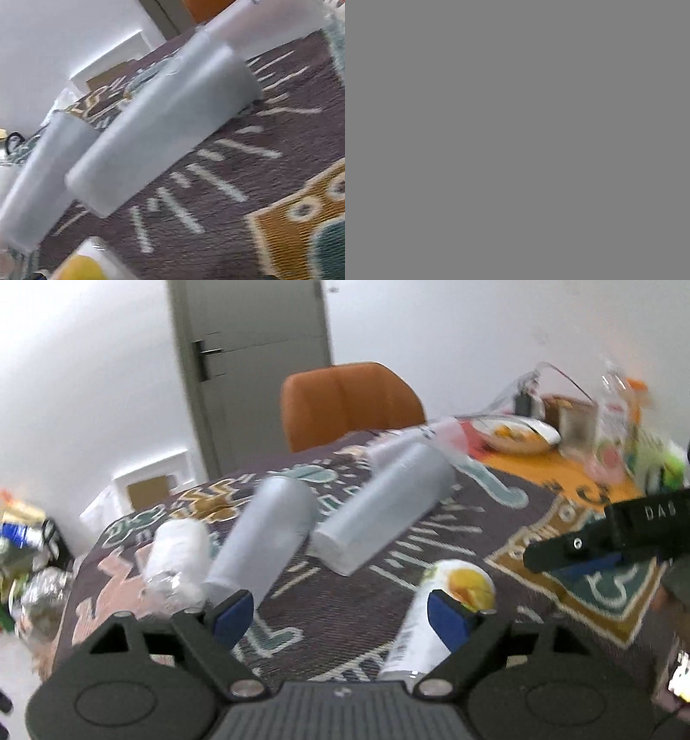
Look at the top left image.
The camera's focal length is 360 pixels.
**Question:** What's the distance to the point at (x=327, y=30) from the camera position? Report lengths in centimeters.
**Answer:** ~34.2cm

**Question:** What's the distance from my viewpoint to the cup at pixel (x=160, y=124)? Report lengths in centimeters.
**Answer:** ~31.1cm

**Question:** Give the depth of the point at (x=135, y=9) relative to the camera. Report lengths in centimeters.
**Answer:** ~172.4cm

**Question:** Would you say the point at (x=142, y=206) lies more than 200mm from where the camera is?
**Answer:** yep

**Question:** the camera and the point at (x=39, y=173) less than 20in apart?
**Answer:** yep

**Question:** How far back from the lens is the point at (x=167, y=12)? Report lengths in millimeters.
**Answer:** ~1734mm

